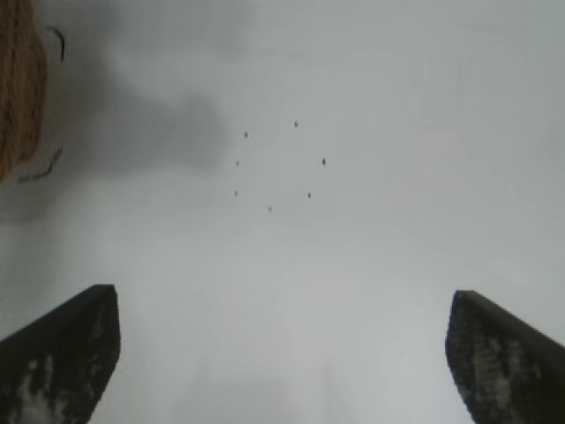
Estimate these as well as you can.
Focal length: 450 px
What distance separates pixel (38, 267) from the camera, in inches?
16.1 inches
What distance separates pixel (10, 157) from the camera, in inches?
14.0 inches
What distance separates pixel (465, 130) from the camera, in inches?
16.5 inches
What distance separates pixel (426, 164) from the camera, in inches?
16.4 inches
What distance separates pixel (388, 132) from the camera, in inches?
16.5 inches
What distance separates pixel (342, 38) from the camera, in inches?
16.8 inches
